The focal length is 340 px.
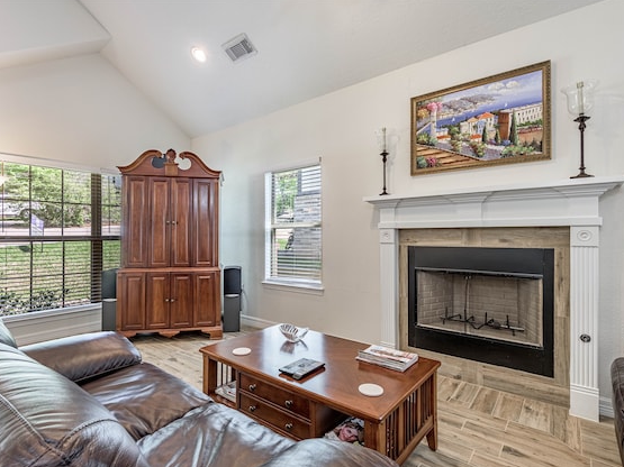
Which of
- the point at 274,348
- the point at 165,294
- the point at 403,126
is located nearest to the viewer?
the point at 274,348

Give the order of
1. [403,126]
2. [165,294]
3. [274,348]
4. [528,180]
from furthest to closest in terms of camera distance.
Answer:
[165,294], [403,126], [528,180], [274,348]

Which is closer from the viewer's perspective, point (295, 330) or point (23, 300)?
point (295, 330)

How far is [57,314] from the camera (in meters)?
3.87

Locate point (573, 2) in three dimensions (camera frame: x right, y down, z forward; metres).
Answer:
(1.80, -1.59, 2.44)

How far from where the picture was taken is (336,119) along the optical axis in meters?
3.67

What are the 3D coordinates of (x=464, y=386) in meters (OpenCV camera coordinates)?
(1.22, 1.23, 2.77)

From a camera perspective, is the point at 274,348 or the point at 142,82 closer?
the point at 274,348

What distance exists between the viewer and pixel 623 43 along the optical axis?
234 cm

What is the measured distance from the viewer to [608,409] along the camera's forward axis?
2343mm

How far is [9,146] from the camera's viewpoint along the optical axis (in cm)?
351

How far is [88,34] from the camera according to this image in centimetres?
371

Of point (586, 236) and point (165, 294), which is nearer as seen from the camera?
point (586, 236)

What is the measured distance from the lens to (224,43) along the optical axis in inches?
139

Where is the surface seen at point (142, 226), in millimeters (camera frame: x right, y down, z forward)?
(-1958, -82, 3826)

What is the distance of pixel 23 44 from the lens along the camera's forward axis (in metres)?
3.20

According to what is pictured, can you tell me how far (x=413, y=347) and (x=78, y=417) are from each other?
9.71 ft

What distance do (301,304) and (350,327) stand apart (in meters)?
0.69

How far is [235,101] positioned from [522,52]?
303cm

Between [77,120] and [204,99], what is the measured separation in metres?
1.54

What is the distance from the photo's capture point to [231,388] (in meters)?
2.10

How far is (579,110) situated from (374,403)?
2330mm

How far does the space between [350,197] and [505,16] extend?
6.21 feet
